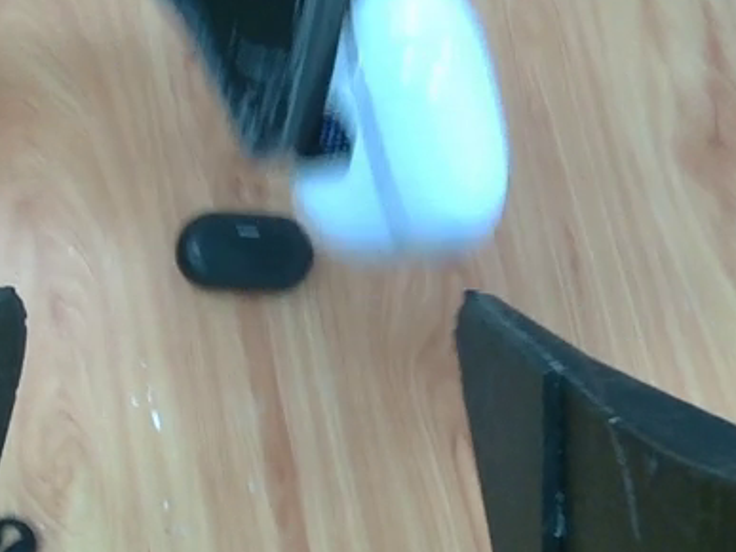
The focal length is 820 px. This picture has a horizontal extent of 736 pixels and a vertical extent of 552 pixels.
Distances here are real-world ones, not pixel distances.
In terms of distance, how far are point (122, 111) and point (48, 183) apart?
0.053m

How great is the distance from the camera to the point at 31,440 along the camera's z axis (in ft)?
1.200

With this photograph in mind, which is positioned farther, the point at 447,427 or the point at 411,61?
the point at 447,427

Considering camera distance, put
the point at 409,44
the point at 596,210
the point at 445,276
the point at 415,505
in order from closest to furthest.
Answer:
the point at 409,44
the point at 415,505
the point at 445,276
the point at 596,210

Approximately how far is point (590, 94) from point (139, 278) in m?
0.275

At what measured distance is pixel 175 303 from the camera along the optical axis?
395mm

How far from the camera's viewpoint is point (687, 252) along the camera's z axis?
0.475 m

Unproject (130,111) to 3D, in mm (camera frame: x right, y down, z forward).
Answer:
(-123, -85, 406)

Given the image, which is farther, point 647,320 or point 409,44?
point 647,320

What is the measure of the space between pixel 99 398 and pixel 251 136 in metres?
0.263

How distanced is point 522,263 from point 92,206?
0.226 meters

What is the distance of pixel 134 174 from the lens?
40.1cm

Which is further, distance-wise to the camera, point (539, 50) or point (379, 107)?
point (539, 50)

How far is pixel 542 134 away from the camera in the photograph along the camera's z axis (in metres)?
0.467

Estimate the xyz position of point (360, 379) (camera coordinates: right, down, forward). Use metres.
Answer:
(-0.005, 0.051, 0.413)

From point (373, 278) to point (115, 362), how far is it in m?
0.136

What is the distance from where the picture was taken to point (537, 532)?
10.9cm

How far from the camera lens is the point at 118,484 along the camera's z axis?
0.373 meters

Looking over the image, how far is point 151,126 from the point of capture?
1.338 ft

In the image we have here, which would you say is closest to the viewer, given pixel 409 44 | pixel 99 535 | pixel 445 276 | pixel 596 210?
pixel 409 44

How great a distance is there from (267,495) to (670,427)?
1.065 ft

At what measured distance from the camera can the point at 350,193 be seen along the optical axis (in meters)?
0.149

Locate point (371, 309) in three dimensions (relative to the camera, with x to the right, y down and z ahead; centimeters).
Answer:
(0.1, 1.6, 42.1)
